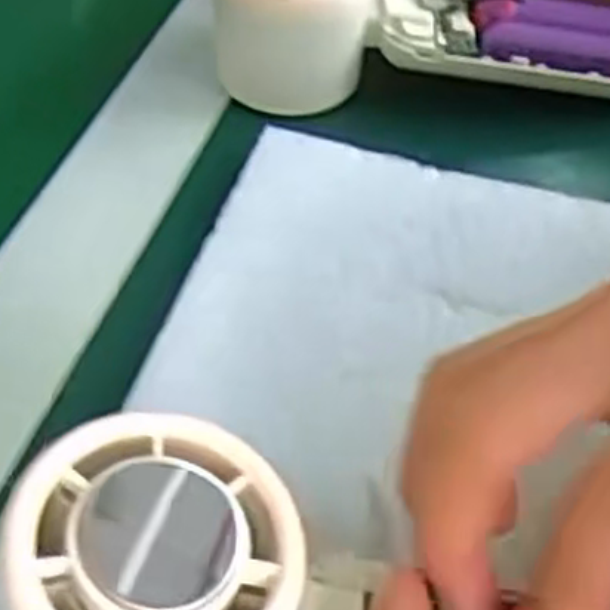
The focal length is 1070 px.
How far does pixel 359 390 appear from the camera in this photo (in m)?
0.298

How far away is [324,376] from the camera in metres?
0.300

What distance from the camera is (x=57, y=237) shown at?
1.121 feet

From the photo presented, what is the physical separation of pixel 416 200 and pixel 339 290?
46 mm

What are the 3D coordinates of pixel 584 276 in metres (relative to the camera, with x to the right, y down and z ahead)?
(0.084, -0.009, 0.323)

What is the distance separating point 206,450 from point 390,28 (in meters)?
0.206

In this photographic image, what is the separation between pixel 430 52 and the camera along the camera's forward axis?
0.370 meters

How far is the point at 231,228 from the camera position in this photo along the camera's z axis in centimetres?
33.2

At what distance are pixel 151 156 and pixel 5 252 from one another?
0.216 feet

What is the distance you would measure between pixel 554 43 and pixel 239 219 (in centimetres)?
13.6

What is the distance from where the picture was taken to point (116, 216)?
355 mm

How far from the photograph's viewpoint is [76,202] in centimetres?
35.2

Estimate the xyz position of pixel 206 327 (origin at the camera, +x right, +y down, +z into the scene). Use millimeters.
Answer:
(-28, 6, 307)

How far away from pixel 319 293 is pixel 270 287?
0.57 inches

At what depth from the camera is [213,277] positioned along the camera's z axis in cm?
31.9

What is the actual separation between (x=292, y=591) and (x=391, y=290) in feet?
0.446

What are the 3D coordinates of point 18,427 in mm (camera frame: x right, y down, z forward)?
(-80, 33, 302)

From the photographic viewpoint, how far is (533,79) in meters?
0.380
